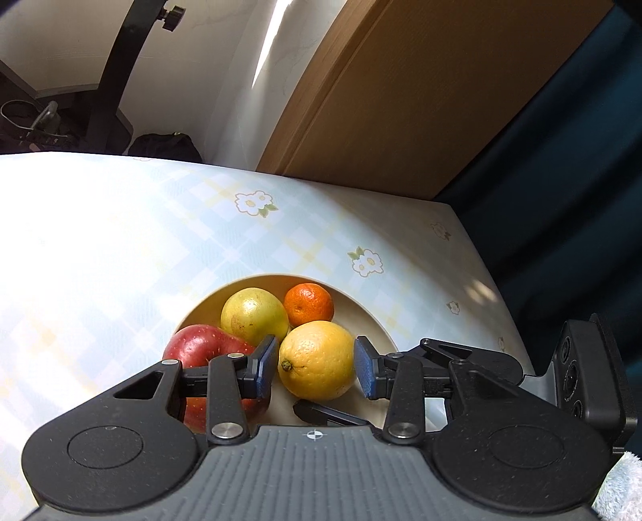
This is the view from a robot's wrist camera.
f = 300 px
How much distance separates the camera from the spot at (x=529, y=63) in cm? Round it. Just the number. 27
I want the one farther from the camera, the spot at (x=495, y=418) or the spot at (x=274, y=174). spot at (x=274, y=174)
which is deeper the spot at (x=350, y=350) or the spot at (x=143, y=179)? spot at (x=143, y=179)
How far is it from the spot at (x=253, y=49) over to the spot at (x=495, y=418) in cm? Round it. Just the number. 73
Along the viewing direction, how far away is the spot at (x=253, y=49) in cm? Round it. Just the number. 53
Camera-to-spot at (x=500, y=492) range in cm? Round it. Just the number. 4
